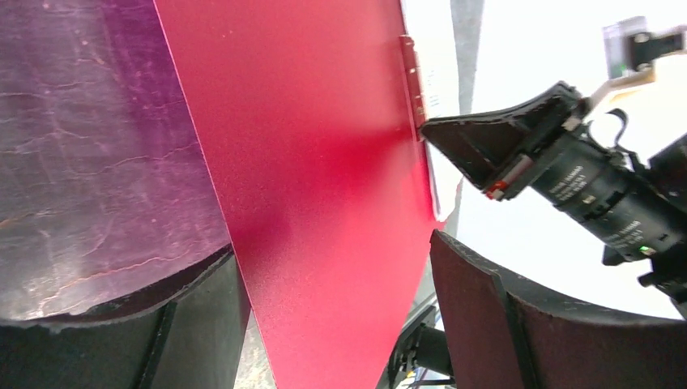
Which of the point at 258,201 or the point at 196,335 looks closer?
the point at 196,335

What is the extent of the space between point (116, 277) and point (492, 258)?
78.2 centimetres

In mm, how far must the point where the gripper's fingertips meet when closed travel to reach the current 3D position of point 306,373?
68

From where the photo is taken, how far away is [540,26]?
0.73 metres

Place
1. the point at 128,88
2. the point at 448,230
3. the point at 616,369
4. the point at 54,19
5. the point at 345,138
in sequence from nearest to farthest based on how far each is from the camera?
the point at 616,369 → the point at 54,19 → the point at 128,88 → the point at 345,138 → the point at 448,230

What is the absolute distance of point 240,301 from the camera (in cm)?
12.1

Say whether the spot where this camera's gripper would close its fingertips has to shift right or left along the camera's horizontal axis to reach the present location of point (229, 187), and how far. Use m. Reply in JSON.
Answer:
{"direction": "left", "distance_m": 0.040}

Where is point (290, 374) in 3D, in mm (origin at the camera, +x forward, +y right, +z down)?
(152, -26, 77)

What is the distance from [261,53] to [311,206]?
2.81 inches

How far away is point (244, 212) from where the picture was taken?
130 millimetres

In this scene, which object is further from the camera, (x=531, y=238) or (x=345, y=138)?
(x=531, y=238)

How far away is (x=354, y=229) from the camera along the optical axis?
0.21 meters

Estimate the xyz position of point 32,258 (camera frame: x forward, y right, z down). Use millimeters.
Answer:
(132, -120, 24)

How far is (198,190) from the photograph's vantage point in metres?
0.19

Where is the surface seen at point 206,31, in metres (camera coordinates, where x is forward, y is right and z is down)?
(0.121, -0.050, -0.057)

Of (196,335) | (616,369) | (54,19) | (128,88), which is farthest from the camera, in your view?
(128,88)

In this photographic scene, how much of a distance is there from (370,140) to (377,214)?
50mm

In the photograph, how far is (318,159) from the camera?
0.18 meters

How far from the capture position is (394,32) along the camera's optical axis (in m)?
0.29

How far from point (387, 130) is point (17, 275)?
0.22 metres

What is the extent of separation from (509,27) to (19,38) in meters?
0.85

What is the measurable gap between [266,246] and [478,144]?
0.23 meters

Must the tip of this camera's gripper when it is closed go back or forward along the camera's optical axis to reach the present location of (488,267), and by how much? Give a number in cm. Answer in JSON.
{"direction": "back", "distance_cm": 4.8}

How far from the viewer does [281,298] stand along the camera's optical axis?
147mm

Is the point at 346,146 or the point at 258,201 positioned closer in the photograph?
the point at 258,201

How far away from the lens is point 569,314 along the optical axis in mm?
64

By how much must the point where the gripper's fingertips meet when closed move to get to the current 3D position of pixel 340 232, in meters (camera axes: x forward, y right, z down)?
(0.046, -0.003, 0.002)
